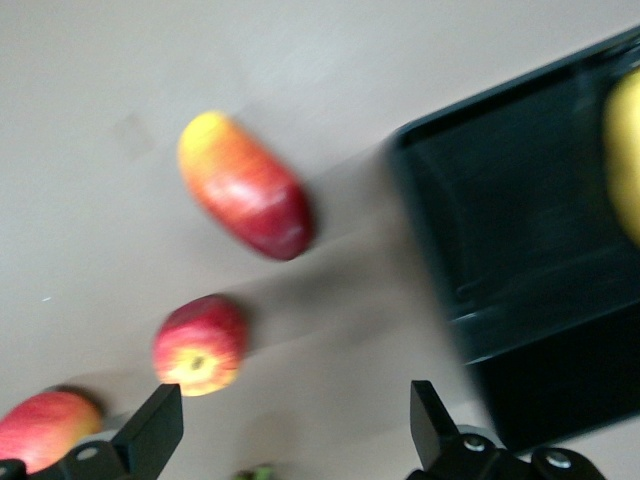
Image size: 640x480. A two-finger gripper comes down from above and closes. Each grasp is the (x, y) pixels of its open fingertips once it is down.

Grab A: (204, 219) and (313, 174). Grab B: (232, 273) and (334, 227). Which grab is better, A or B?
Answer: A

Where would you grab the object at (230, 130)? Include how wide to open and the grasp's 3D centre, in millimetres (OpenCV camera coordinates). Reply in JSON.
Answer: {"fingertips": [[216, 230], [288, 145]], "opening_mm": 84, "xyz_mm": [-53, -41, 286]}

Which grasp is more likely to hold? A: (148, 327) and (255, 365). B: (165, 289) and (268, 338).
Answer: A

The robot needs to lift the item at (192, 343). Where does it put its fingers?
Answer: [[153, 314], [255, 362]]

